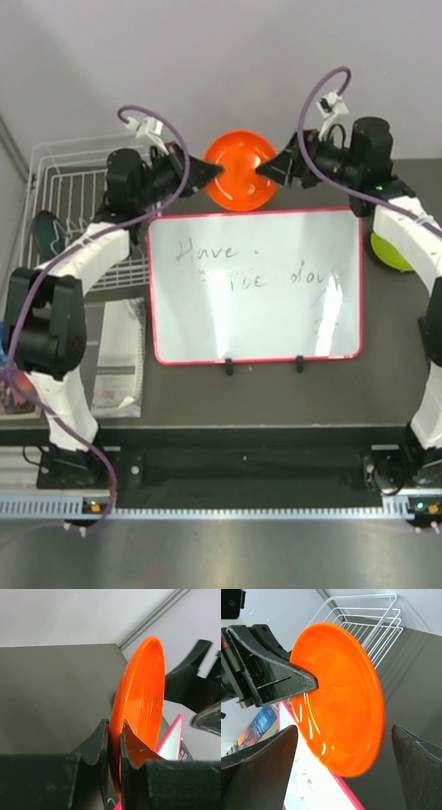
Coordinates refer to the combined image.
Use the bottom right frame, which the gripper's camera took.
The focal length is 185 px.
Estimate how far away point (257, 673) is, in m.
0.23
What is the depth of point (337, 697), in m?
0.20
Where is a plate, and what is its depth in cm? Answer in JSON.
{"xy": [339, 692], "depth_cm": 19.0}
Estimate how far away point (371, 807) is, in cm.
36.6
